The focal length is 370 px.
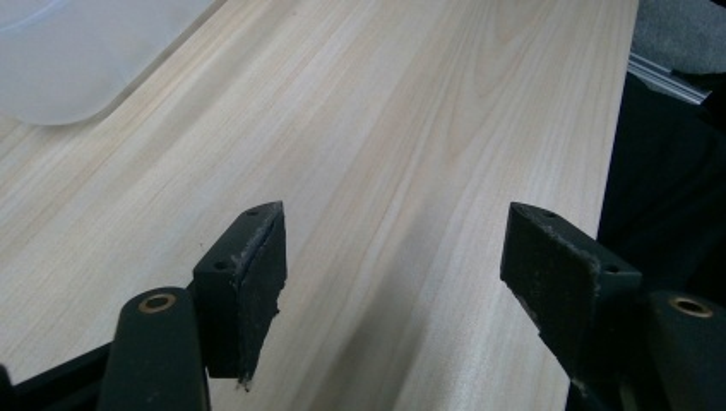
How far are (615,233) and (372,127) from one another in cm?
20.2

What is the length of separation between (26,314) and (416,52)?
188mm

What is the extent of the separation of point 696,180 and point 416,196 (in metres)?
0.244

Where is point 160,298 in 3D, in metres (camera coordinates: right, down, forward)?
(-0.035, 0.016, 0.064)

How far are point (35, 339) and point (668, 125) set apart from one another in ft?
1.285

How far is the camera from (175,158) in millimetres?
145

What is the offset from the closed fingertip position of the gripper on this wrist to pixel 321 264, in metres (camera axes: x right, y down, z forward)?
(-0.025, 0.014, 0.022)

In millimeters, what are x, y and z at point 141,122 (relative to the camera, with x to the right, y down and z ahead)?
(-90, -34, 150)

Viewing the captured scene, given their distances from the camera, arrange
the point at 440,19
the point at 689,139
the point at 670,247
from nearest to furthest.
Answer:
the point at 440,19
the point at 670,247
the point at 689,139

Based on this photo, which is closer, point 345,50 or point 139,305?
point 139,305

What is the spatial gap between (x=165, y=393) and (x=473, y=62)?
0.626 feet

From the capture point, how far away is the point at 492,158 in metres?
0.166

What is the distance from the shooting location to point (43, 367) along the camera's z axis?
111 millimetres

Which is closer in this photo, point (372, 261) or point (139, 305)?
point (139, 305)

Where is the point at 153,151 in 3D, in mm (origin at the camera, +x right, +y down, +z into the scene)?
(-82, -21, 145)

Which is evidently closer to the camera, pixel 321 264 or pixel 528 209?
pixel 528 209

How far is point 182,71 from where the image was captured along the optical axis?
163 millimetres

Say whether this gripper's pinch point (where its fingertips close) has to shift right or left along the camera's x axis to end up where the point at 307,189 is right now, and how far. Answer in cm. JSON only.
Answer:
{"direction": "left", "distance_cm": 3.2}

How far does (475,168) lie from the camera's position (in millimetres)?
162

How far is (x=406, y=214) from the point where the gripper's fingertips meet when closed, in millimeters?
36

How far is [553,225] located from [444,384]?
0.232 feet

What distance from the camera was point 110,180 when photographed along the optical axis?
138mm

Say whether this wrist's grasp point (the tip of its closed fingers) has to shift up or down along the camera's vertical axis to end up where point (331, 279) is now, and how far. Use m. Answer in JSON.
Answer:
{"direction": "down", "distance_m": 0.019}

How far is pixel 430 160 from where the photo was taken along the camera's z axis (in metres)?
0.161

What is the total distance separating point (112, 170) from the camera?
5.50 inches

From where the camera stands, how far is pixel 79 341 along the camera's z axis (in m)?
0.115

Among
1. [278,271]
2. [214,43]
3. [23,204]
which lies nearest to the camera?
[278,271]
